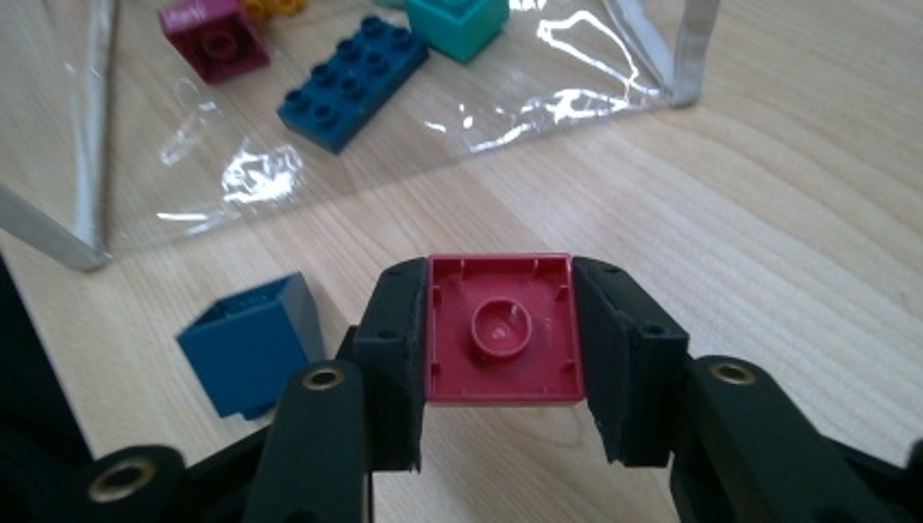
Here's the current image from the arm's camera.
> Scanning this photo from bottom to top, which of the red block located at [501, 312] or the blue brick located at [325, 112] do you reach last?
The blue brick.
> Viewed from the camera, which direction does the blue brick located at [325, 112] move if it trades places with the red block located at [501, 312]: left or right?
Right.
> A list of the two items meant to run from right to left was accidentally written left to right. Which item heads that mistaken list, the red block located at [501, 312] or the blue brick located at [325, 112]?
The blue brick.
